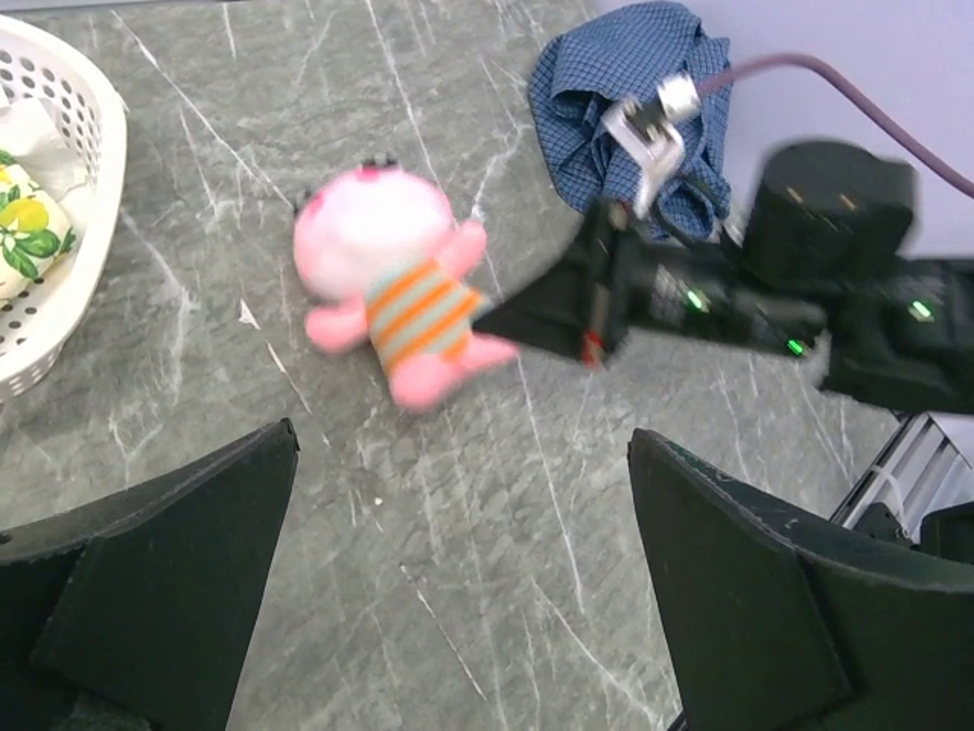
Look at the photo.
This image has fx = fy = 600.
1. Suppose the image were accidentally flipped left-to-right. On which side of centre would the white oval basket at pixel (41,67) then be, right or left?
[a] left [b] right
[b] right
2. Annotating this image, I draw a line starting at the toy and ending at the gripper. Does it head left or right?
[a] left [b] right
[b] right
